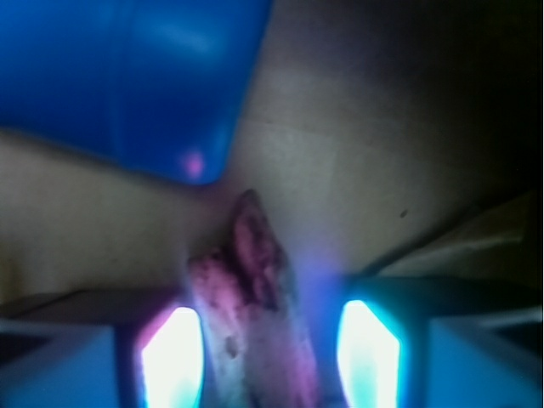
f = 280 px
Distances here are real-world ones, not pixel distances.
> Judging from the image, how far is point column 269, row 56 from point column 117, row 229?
0.051 meters
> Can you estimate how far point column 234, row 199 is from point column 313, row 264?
0.024 meters
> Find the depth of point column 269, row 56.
0.061 meters
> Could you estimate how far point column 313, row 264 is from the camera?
0.067 meters
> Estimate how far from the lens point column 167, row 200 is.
0.062 meters
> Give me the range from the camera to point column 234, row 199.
0.063 meters
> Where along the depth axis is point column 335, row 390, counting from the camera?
0.071 meters
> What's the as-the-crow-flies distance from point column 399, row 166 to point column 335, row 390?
0.060 meters
